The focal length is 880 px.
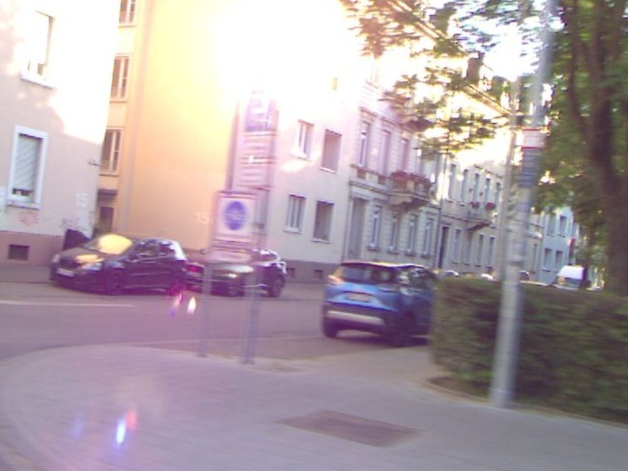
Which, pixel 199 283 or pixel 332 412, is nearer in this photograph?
pixel 332 412

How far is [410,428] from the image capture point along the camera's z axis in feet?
26.9

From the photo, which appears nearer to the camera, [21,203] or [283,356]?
[283,356]

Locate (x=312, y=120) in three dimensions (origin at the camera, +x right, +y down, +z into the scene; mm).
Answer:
(-173, -4605, 36883)

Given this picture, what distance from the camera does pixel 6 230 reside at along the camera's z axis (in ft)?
76.5

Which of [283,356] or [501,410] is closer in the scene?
[501,410]

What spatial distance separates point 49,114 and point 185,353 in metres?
14.5

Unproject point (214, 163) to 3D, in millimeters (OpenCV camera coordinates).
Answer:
(-3694, -2531, 31838)

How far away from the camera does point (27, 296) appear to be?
18.0 m

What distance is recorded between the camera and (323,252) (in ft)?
128

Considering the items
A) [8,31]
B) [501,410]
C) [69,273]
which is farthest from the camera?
[8,31]

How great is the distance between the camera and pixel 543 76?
32.1ft

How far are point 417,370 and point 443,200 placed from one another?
39.3 meters

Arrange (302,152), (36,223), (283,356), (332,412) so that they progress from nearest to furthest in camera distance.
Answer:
1. (332,412)
2. (283,356)
3. (36,223)
4. (302,152)

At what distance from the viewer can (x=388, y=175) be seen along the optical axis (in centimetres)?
4433

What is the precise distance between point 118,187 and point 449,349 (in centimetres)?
2473

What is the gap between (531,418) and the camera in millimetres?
9407

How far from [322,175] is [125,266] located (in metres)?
18.1

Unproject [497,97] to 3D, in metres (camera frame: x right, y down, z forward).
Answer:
(4.75, -3.52, 24.15)

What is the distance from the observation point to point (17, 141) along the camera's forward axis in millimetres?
23406

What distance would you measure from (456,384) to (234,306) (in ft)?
38.5

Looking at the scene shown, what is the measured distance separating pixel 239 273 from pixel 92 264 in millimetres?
9870

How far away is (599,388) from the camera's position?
9957 mm
